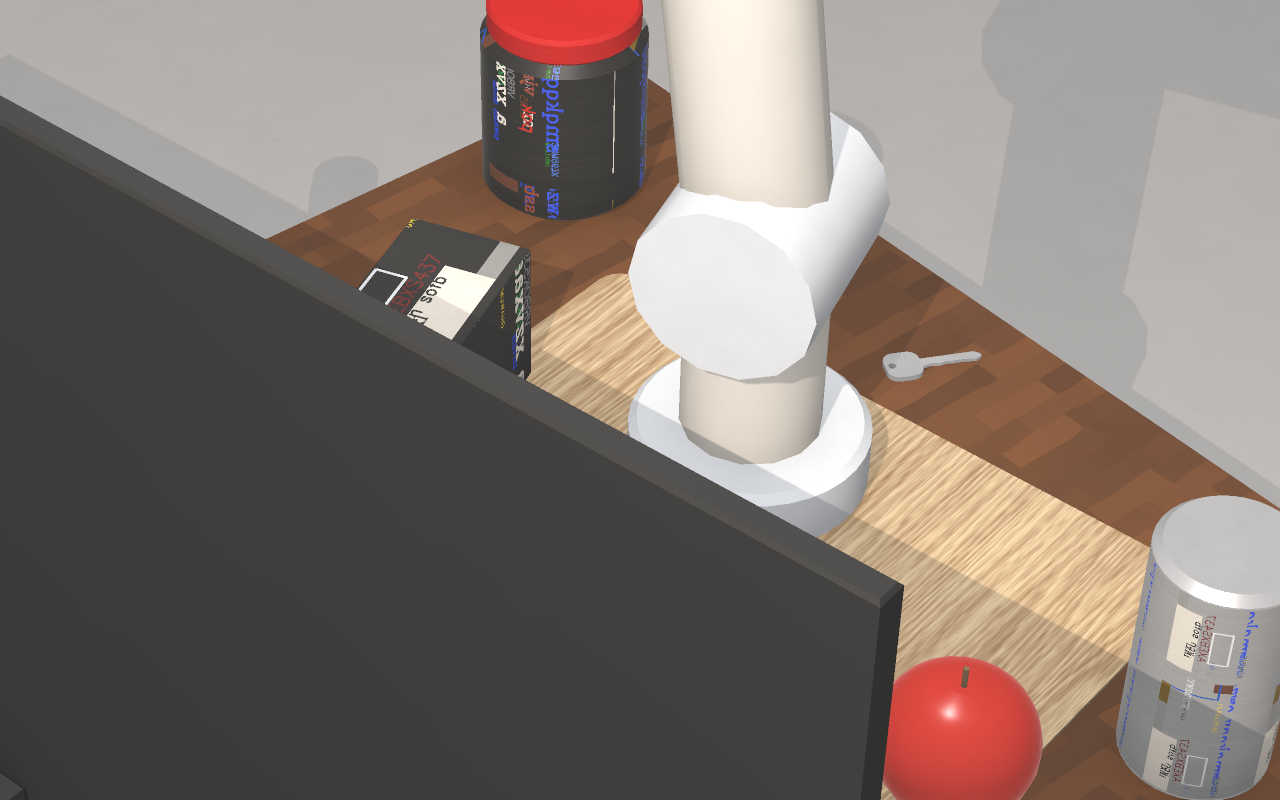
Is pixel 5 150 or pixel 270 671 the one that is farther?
pixel 270 671

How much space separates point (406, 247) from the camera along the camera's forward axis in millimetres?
1359

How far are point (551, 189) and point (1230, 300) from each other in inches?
49.33

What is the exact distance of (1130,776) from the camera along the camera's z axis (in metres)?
1.220

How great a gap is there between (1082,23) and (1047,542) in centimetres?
169.9

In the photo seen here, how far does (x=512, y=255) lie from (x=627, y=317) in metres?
0.109

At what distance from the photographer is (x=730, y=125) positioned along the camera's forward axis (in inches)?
46.97

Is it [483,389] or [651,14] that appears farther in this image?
[651,14]

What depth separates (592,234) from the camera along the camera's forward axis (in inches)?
59.08

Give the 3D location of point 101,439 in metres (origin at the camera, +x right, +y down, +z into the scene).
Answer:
(-0.132, 0.010, 0.700)

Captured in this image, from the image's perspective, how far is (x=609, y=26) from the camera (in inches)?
56.92

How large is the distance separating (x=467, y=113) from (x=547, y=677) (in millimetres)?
2203

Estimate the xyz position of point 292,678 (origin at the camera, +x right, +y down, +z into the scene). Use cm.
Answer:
(-8.5, 6.8, 70.0)

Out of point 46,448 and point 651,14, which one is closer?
point 46,448

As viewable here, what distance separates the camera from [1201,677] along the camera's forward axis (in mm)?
1159

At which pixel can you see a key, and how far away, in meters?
[915,366], 1.419 meters

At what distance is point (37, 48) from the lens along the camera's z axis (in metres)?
2.870

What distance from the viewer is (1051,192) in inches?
107.02
